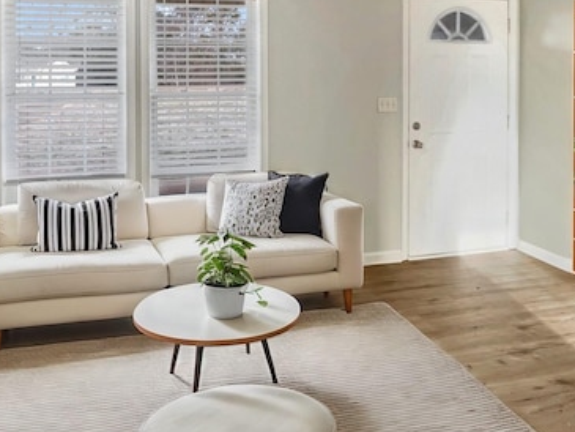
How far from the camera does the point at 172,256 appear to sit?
3673 millimetres

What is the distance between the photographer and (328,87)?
196 inches

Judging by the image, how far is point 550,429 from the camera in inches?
105

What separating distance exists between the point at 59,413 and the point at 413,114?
3600mm

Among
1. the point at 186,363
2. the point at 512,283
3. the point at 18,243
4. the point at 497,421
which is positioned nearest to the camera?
the point at 497,421

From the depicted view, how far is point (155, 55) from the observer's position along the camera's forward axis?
4.53 m

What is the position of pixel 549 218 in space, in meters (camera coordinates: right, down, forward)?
(2.04, 0.01, 5.30)

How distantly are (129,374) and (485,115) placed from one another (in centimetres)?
372

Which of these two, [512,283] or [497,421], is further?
[512,283]

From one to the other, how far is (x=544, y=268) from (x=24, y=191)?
381 cm

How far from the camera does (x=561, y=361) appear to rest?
3.35 metres

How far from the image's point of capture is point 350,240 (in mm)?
4003

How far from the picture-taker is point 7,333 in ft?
11.9

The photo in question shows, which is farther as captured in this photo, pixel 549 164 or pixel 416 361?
pixel 549 164

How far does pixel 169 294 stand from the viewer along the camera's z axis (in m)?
3.10

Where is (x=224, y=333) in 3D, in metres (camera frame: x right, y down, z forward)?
(-0.26, 0.47, 2.64)

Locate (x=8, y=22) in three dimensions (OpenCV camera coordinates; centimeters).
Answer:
(-188, -130, 421)

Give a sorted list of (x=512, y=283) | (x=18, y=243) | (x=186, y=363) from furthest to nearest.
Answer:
(x=512, y=283)
(x=18, y=243)
(x=186, y=363)

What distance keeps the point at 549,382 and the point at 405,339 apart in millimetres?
758

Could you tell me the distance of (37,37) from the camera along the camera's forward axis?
4267 mm

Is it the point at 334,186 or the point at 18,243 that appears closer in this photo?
the point at 18,243

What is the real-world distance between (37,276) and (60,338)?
44 centimetres

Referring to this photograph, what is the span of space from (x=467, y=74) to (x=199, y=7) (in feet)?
7.35
